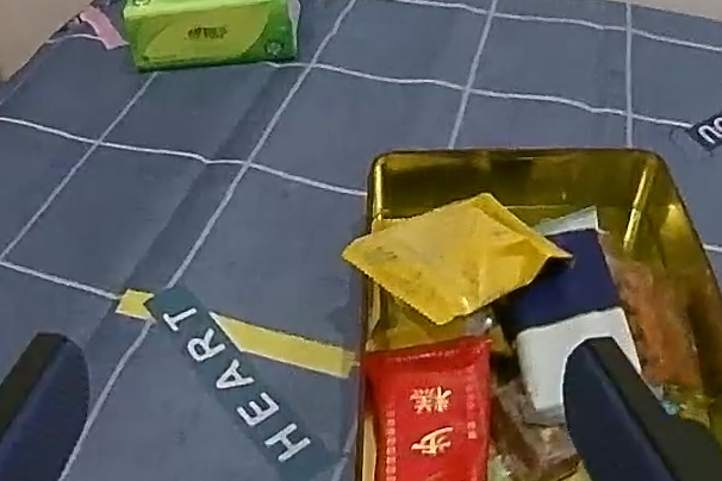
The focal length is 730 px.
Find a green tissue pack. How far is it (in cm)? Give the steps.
Pixel: (211, 10)
Endpoints: (122, 17), (296, 4)
Apparent size = √((296 - 122)² + (17 - 4)²) = 174 px
Real size ≈ 13.7 cm
Distance = focal length · real size / apparent size = 730 · 13.7 / 174 = 57.5 cm
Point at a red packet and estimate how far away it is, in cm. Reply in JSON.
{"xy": [430, 442], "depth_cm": 29.5}
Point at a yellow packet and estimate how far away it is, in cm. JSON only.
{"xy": [449, 260], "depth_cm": 33.5}
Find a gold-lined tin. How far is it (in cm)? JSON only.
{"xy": [694, 245], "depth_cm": 34.7}
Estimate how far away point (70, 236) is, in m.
0.445
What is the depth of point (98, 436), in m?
0.331
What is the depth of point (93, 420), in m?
0.337
